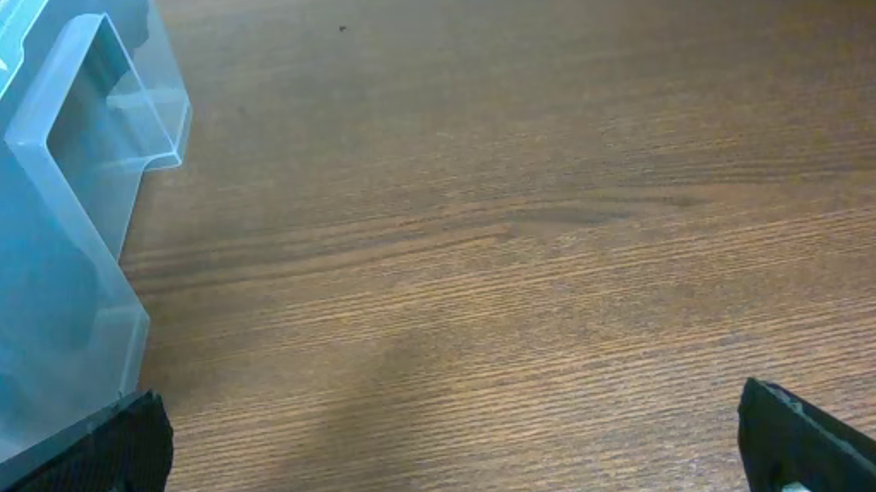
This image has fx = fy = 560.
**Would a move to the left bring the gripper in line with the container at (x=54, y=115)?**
yes

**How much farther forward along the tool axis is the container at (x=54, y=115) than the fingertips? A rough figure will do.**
around 12 cm

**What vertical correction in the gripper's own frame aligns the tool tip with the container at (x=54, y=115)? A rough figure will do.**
2 cm up

